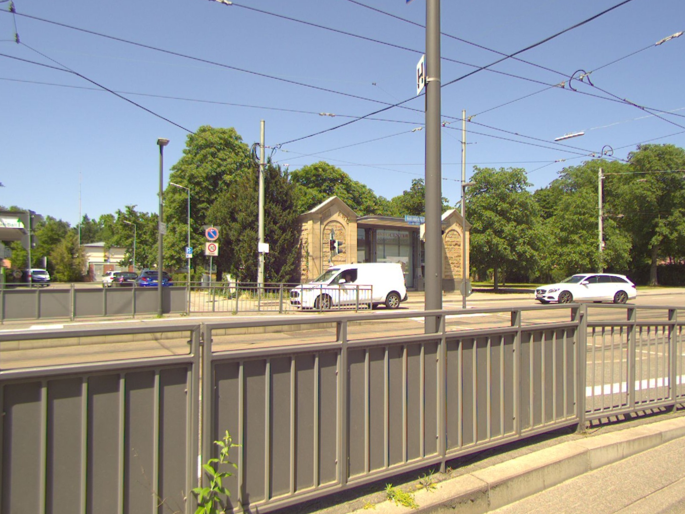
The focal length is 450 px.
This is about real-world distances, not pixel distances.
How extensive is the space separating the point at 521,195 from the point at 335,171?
18.8 m

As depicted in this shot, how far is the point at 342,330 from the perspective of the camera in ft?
36.9

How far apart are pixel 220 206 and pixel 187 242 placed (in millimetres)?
13370

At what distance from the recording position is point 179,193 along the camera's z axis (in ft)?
119

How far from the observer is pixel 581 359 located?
7.09 meters

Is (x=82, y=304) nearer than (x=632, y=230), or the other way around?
(x=82, y=304)

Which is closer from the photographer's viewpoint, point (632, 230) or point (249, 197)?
point (249, 197)

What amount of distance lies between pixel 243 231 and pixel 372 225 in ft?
25.0

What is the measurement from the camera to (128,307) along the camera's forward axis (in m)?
11.9

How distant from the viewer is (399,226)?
93.3 ft

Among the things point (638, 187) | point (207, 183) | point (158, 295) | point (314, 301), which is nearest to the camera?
point (158, 295)

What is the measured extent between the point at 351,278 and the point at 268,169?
9945mm

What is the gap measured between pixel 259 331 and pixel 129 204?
53.3 meters

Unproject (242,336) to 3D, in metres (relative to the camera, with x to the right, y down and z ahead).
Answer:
(-2.24, 1.72, 10.09)

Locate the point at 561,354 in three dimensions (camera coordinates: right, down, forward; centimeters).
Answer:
(379, 163, 785)

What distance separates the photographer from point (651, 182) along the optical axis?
44.3m

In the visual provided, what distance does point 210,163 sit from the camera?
3710 cm

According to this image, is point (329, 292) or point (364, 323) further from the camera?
point (329, 292)

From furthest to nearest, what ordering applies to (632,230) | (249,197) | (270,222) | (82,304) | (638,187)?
(632,230), (638,187), (249,197), (270,222), (82,304)

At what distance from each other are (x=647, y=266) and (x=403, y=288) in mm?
42634

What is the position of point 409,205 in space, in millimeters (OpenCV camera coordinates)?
(6281, -4635, 42378)

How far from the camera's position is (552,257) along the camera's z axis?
41.2 meters

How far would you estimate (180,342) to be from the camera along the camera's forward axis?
9175mm
